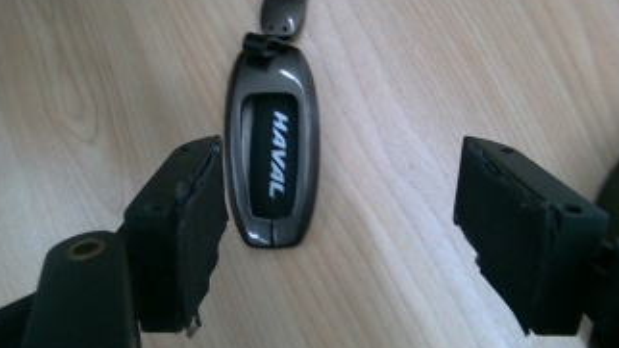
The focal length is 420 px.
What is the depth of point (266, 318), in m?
0.182
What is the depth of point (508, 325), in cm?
17.6
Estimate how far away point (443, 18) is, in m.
0.201
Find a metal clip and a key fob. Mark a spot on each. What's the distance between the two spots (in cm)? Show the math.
Metal clip: at (283, 8), depth ≈ 19.6 cm
Key fob: at (273, 116), depth ≈ 18.1 cm
Difference across the image ≈ 5.1 cm
Depth difference = 19.6 - 18.1 = 1.5 cm
Distance = sqrt(difference across the image^2 + depth difference^2) = sqrt(5.1^2 + 1.5^2) = 5.3 cm
